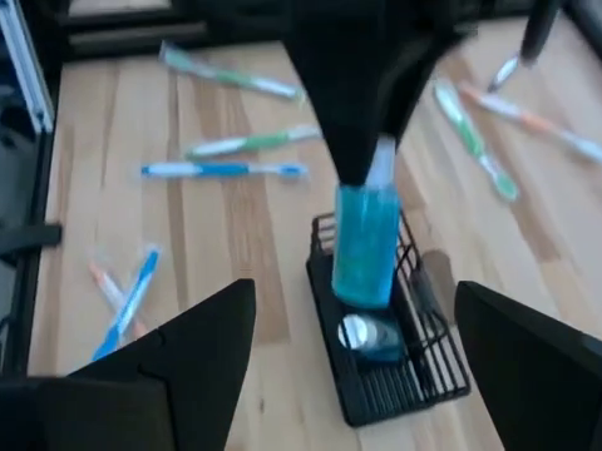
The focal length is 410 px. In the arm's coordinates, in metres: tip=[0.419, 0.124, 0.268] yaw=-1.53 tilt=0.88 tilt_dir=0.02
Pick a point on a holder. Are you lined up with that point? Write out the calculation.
Holder: at (385, 388)
Where the gripper would land if it went straight down: (322, 409)
Offset right in the image ≈ 0.056 m
Offset up in the image ≈ 0.016 m
Image right, in the arm's axes = (cos(yaw), sin(yaw)) = (cos(-1.53), sin(-1.53)) = (0.041, -0.999)
Image up, in the arm's axes = (-sin(yaw), cos(yaw)) = (0.999, 0.041)
Move = offset right × image right + offset up × image up = 0.056 × (0.041, -0.999) + 0.016 × (0.999, 0.041) = (0.018, -0.055) m
Goal = tip + move = (0.419, 0.124) + (0.018, -0.055) = (0.437, 0.069) m
Length of the move = √(0.018² + (-0.055)²) = 0.058 m
Lined up (within 0.02 m)? 0.058 ≥ 0.02, so no
